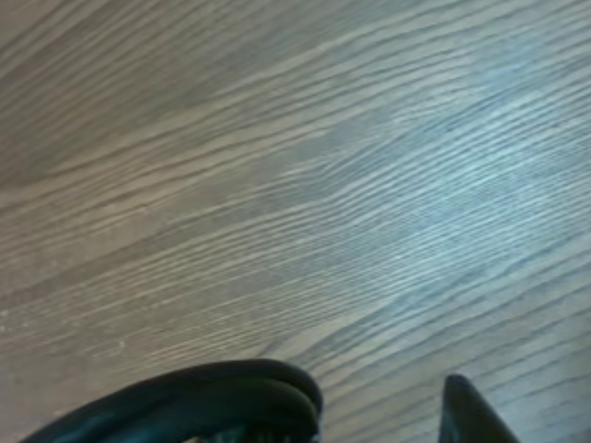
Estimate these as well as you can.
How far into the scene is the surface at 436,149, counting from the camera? Close to 35.3 cm.
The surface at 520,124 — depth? Depth: 33.5 cm.
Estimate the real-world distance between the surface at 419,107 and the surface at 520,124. Just about 6.1 cm.
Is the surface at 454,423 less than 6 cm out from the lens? no
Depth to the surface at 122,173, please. Depth: 43.5 cm.
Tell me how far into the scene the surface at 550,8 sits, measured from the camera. Around 33.1 cm.
